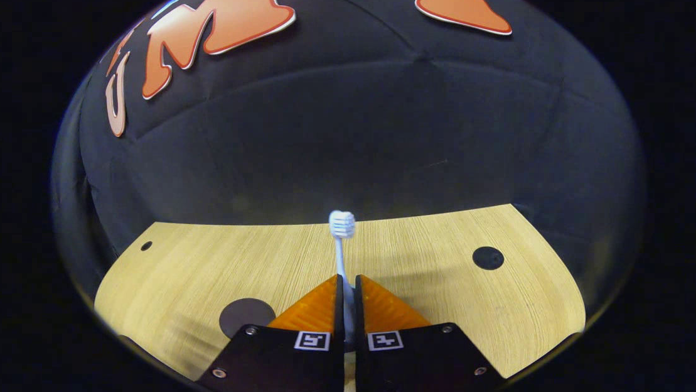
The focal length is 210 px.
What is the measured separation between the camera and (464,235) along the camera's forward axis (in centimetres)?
28.2

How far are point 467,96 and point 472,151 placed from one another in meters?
0.099

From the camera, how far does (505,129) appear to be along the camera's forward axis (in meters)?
0.234

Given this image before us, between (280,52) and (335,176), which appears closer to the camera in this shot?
(280,52)

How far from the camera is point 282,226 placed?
0.390 meters

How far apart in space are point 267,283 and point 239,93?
12.60 inches

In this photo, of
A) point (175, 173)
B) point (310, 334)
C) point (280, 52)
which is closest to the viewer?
point (310, 334)

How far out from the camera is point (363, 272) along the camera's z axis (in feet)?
0.858

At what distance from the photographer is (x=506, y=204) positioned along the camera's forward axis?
321 millimetres

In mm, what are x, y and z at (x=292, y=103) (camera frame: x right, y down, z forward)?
(-75, -141, 236)

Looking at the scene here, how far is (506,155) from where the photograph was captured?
0.262m

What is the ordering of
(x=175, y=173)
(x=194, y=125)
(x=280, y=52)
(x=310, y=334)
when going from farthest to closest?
(x=175, y=173) > (x=194, y=125) > (x=280, y=52) > (x=310, y=334)

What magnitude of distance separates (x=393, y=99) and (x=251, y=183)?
276 millimetres

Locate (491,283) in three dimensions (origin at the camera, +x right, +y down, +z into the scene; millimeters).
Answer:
(188, 130, 188)

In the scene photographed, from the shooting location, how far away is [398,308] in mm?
96

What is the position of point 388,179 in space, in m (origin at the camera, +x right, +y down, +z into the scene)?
(0.063, -0.028, 0.309)

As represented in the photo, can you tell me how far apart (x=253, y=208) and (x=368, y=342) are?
36.6 centimetres

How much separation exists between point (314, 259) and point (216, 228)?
0.960 feet

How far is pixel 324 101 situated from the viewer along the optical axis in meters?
0.235

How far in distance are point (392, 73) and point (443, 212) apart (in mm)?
284

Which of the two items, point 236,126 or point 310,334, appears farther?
point 236,126

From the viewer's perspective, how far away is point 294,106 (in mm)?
239
